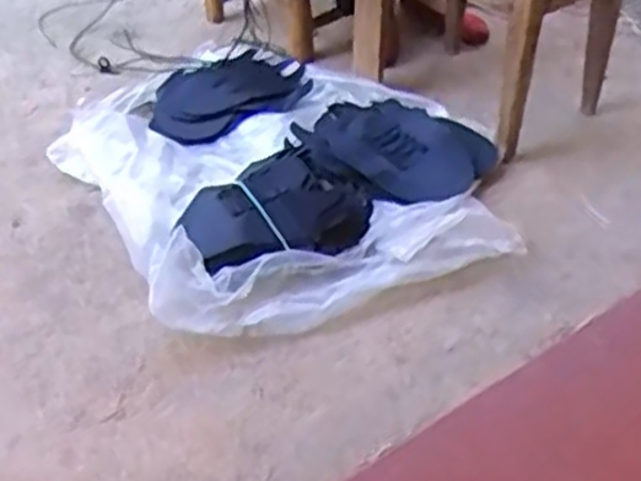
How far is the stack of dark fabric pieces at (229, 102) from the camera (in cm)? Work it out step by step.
Edges: (148, 125), (308, 79)
Actual size ≈ 32.3 cm
Size in pixels = √((308 − 148)² + (125 − 79)²) = 166 px
Focal length ≈ 880 px
Distance from the camera = focal length × actual size ÷ size in pixels = 880 × 32.3 ÷ 166 = 171.2 cm
